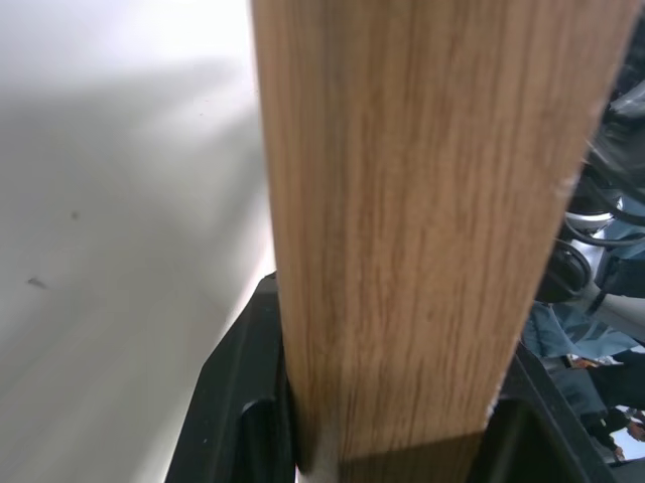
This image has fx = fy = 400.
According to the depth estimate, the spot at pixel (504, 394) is 6.2 centimetres from the camera.
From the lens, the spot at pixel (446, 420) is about 6.0 centimetres away.
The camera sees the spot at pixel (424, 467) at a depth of 6.4 centimetres.
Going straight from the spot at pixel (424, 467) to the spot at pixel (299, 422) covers 2.1 centimetres.
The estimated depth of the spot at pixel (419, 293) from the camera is 5.4 centimetres.
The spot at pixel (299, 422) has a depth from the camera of 6.4 centimetres.
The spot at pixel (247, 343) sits 6.8 centimetres from the camera.
